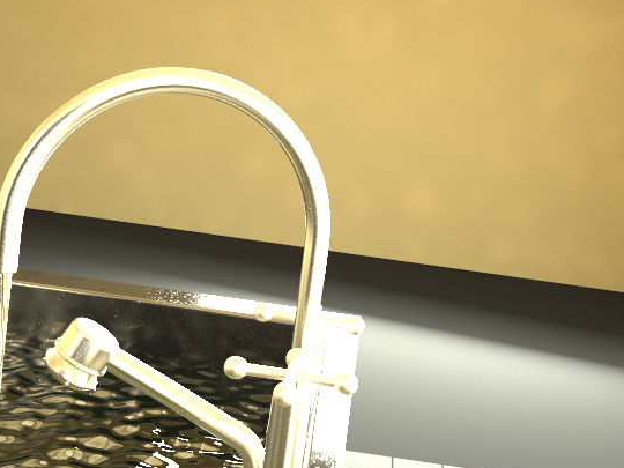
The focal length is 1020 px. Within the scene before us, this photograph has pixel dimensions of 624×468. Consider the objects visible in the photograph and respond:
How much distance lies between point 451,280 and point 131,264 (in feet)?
5.83

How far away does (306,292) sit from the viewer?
846mm

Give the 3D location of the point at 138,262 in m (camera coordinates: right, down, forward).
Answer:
(-0.88, 0.14, 5.23)

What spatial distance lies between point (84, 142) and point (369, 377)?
289 centimetres

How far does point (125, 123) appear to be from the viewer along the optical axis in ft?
19.9

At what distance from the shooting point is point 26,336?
6.07ft

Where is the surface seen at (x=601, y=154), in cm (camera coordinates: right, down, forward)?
(168, -46, 587)

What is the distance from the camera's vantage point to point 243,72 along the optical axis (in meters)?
5.95

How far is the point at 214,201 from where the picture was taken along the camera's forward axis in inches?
241

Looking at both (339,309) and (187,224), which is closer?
(339,309)

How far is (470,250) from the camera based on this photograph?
19.8 feet

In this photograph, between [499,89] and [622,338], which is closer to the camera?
[622,338]

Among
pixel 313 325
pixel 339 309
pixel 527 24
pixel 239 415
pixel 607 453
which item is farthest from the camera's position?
pixel 527 24

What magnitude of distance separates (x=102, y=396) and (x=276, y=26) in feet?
14.7

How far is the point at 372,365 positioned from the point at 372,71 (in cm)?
234

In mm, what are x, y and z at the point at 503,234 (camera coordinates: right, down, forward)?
(1124, -1, 6005)

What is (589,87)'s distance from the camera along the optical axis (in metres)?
5.81

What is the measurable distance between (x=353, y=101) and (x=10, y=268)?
5257mm

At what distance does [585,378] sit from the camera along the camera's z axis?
4.25m

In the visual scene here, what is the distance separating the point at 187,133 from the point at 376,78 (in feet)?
3.80

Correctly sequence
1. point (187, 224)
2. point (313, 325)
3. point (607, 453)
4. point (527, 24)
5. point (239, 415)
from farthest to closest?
1. point (187, 224)
2. point (527, 24)
3. point (607, 453)
4. point (239, 415)
5. point (313, 325)

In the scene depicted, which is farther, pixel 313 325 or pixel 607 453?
pixel 607 453

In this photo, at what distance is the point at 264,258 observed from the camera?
569cm
